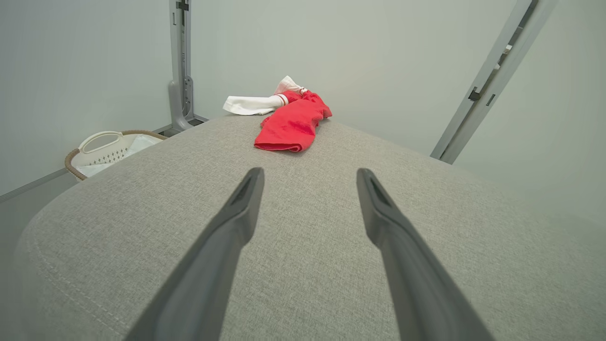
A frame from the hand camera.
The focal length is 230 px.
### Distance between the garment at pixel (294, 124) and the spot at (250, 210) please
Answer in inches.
Approx. 12.7 inches.

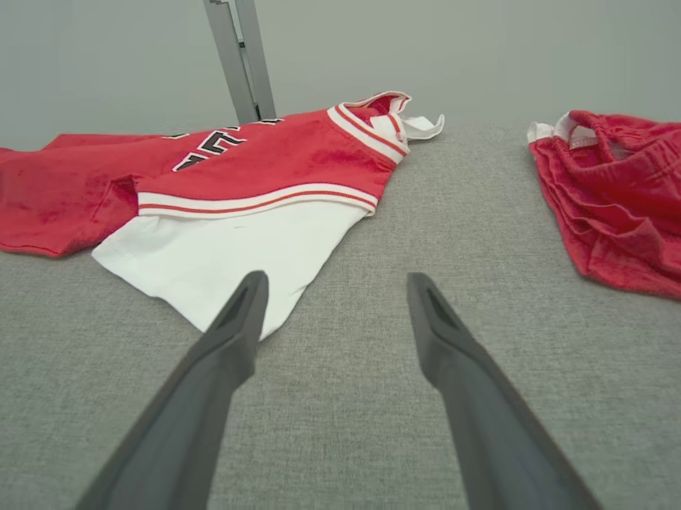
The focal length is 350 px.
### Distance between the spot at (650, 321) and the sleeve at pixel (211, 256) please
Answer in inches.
Approx. 9.3 inches.

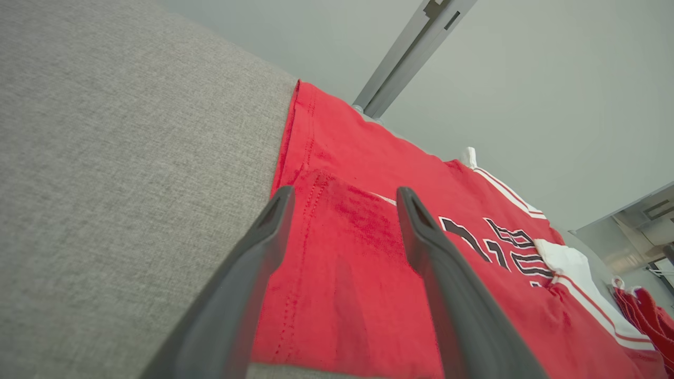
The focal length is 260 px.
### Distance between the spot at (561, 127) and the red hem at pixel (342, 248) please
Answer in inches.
Approx. 30.0 inches.

